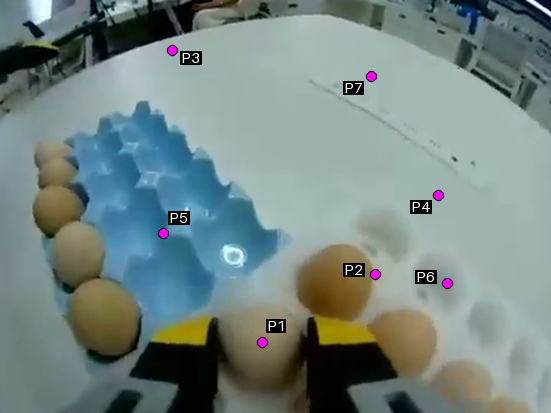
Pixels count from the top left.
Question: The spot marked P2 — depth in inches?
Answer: about 5.6 inches

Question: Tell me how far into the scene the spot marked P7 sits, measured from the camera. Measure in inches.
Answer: about 15.9 inches

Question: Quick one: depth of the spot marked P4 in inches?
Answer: about 8.9 inches

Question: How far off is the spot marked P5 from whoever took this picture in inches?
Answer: about 5.8 inches

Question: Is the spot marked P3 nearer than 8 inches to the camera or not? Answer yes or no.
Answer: no

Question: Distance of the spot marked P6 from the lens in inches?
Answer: about 5.6 inches

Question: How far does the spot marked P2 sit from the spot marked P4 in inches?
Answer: about 5.6 inches

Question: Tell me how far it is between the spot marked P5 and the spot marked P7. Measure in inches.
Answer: about 16.9 inches

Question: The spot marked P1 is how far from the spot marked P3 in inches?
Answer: about 22.8 inches

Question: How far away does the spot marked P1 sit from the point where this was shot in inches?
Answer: about 3.9 inches

